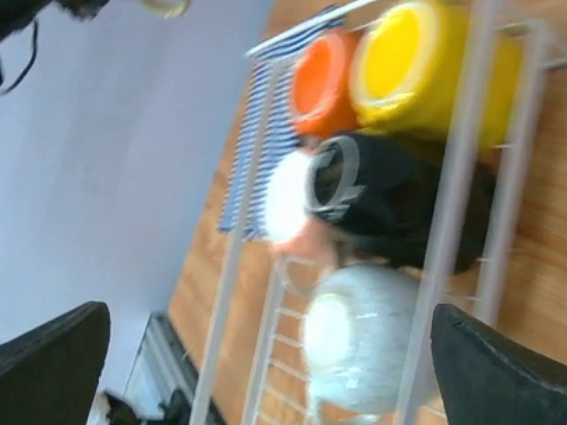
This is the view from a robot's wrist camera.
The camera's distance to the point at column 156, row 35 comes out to 839 mm.
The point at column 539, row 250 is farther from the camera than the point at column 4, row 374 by 276 mm.
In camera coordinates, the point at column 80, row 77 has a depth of 813 mm.
